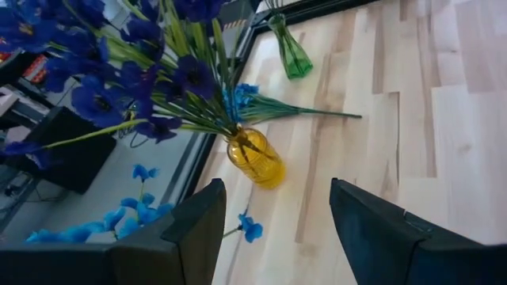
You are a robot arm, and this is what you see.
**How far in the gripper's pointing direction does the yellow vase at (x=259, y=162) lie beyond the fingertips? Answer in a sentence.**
Along where the gripper points, the separation between its tips and the yellow vase at (x=259, y=162) is 10.3 inches.

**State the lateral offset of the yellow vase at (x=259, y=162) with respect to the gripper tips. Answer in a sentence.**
Seen from the wrist camera, the yellow vase at (x=259, y=162) is offset from the fingertips by 0.2 inches to the left.

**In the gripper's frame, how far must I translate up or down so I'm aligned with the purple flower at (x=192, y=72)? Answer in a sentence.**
The up/down offset of the purple flower at (x=192, y=72) from the tool axis, in the end effector's frame, is 1.6 inches up.

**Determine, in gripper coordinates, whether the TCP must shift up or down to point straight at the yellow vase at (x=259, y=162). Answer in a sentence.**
In the gripper frame, pointing straight at the yellow vase at (x=259, y=162) requires the gripper to move down.

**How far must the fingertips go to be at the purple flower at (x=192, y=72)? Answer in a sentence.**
The purple flower at (x=192, y=72) sits 5.2 inches from the gripper's fingertips.

